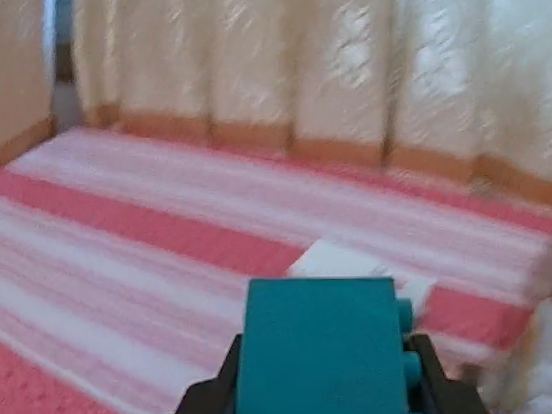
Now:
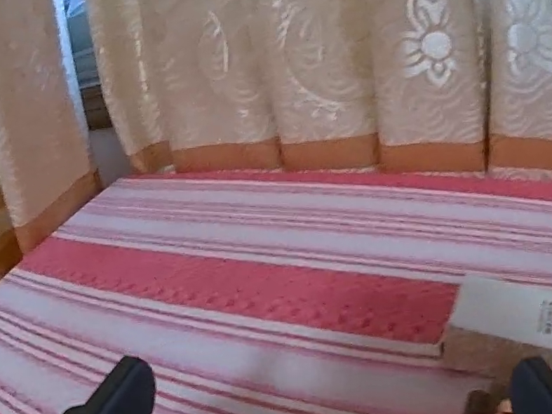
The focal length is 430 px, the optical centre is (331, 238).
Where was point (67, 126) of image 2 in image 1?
[37, 74]
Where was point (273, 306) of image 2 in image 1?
[171, 243]
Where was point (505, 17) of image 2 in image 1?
[417, 40]
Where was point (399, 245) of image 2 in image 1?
[286, 215]
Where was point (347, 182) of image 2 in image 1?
[261, 160]
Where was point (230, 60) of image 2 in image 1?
[183, 41]
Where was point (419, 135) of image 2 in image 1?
[329, 130]
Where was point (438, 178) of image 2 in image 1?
[339, 170]
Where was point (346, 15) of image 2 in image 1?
[286, 18]
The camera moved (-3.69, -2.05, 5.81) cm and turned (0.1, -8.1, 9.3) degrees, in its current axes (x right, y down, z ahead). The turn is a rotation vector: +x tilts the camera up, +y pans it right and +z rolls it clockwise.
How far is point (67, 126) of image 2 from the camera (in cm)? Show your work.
Match in image 1: (37, 74)
Lens distortion: too large to triangulate
Depth by eye: about 37.5 cm
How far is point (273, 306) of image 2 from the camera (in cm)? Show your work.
Match in image 1: (171, 243)
Lens distortion: too large to triangulate
Depth by eye: about 24.7 cm
